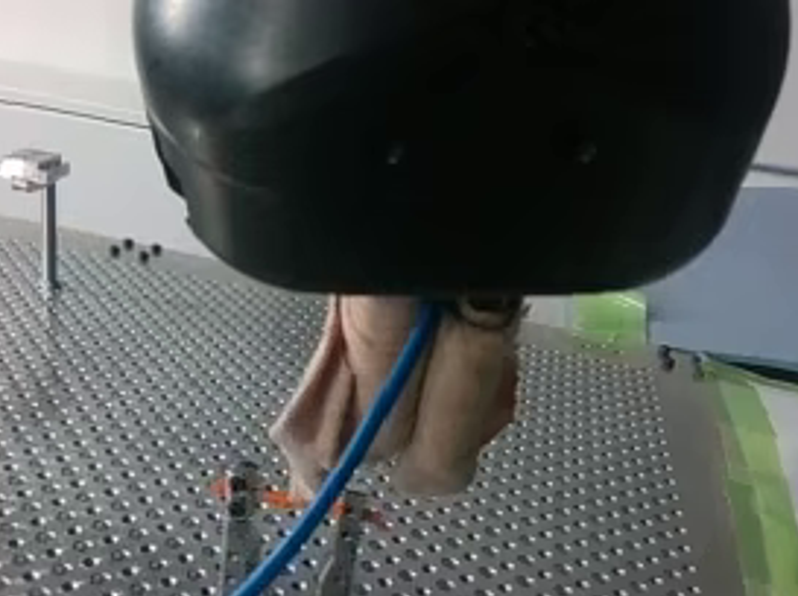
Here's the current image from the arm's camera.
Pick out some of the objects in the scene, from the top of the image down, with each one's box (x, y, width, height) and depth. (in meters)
1. metal post: [41, 184, 17, 108], 0.731 m
2. green tape: [573, 292, 73, 53], 0.865 m

